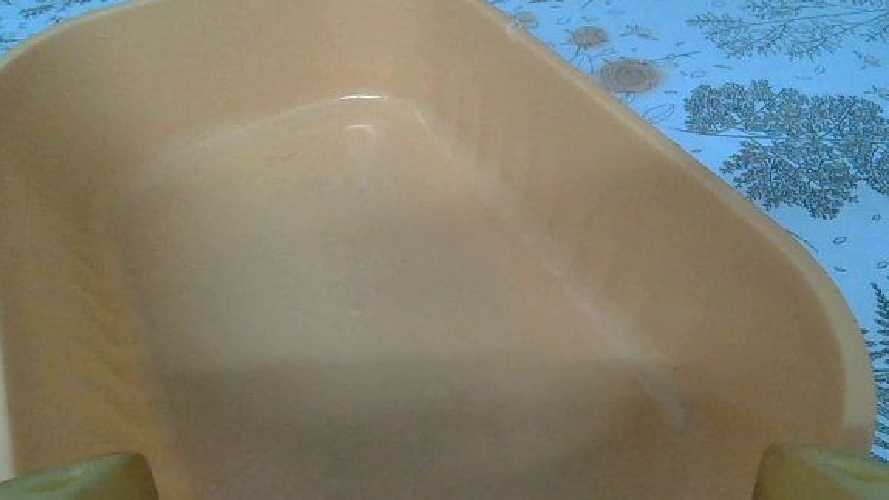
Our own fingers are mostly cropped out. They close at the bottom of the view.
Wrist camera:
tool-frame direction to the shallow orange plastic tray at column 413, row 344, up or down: down
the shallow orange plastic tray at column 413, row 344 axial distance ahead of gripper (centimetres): 9.2
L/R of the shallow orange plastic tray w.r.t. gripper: left
